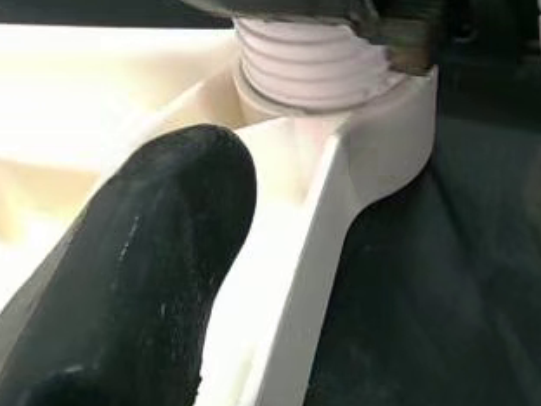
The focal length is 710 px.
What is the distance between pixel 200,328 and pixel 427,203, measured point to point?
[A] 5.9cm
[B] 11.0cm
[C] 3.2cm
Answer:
B
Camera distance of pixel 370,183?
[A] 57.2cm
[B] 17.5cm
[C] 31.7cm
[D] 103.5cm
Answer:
B
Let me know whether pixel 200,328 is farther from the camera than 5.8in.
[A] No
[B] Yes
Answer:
A
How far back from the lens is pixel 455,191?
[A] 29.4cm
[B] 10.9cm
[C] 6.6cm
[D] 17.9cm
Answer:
D
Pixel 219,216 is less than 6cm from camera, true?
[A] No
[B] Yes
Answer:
A
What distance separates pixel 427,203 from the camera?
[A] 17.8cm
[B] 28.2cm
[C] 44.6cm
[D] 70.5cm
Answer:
A
